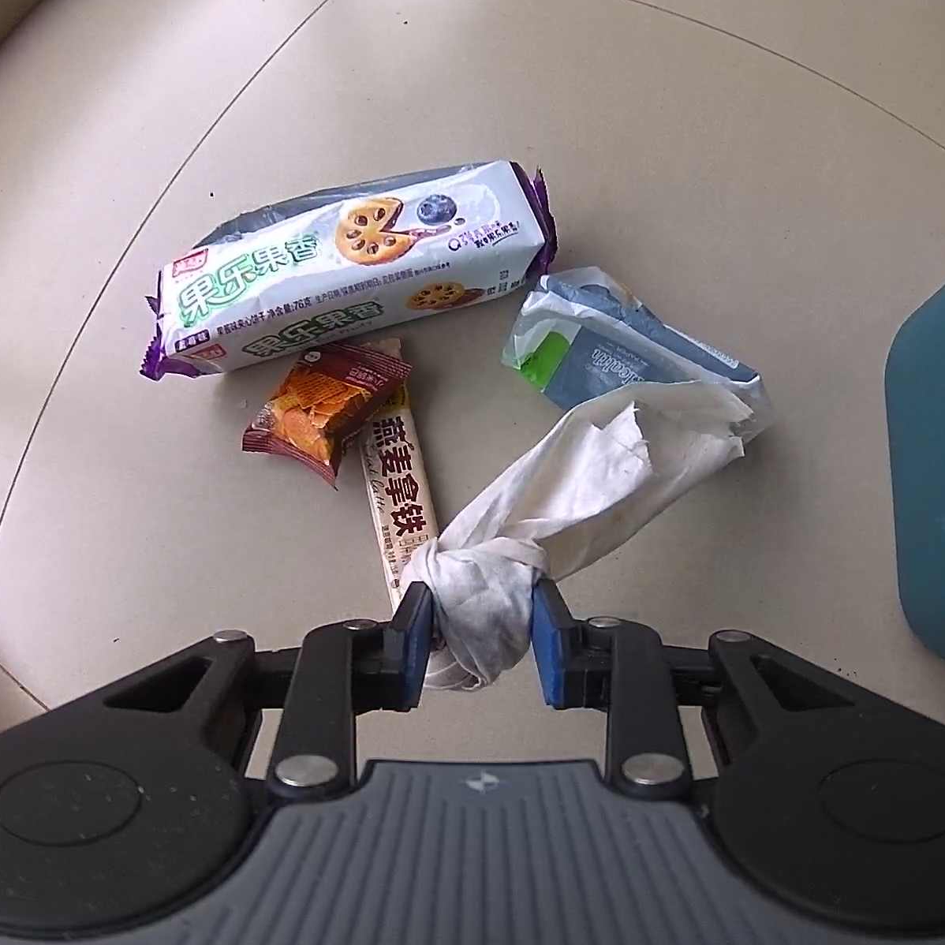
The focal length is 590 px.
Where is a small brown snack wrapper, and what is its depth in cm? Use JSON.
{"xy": [322, 412], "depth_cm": 22.8}
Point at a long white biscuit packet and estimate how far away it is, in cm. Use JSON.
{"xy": [353, 270], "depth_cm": 21.8}
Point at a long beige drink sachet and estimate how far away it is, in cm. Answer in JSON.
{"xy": [401, 491], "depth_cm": 24.1}
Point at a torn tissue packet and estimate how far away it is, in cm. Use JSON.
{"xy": [614, 356], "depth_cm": 22.7}
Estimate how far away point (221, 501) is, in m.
0.249
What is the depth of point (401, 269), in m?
0.218
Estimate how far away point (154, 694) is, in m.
0.073
